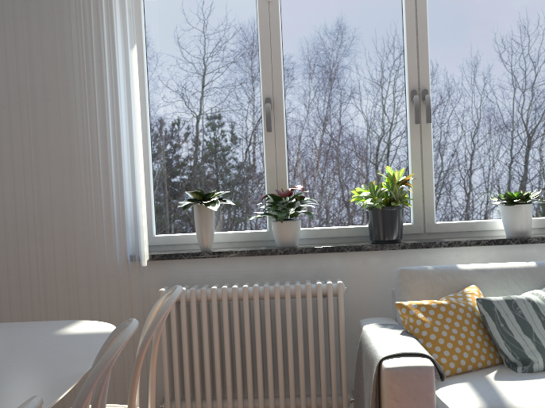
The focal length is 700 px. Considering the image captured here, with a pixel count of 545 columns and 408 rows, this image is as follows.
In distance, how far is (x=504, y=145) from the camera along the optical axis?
3.71 metres

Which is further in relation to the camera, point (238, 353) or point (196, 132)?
point (196, 132)

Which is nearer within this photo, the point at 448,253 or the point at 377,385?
the point at 377,385

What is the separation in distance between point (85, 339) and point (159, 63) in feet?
6.55

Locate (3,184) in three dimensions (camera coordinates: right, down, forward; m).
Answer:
(-1.32, -0.10, 3.44)

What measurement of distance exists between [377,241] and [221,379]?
1019 mm

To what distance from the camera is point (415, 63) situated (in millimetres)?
3686

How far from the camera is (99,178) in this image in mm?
3452

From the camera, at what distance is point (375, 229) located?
3.50 meters

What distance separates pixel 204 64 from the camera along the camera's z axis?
376cm

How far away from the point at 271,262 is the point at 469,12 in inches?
65.4

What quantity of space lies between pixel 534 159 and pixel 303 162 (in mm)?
1200

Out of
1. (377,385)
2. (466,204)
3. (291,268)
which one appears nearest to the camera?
(377,385)

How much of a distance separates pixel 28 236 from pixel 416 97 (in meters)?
2.06

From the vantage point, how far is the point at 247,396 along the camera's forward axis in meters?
3.50

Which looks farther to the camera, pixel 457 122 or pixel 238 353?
pixel 457 122

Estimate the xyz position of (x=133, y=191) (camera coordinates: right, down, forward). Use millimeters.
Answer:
(-682, -60, 3440)

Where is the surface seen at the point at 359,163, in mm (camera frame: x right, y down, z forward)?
(458, -215, 3734)

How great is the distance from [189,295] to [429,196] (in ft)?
4.43

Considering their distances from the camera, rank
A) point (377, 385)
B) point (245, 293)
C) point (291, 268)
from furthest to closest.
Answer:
point (291, 268), point (245, 293), point (377, 385)

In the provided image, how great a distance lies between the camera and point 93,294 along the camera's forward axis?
3.43 metres

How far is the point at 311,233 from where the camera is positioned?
370 cm

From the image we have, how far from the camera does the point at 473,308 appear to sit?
9.53ft
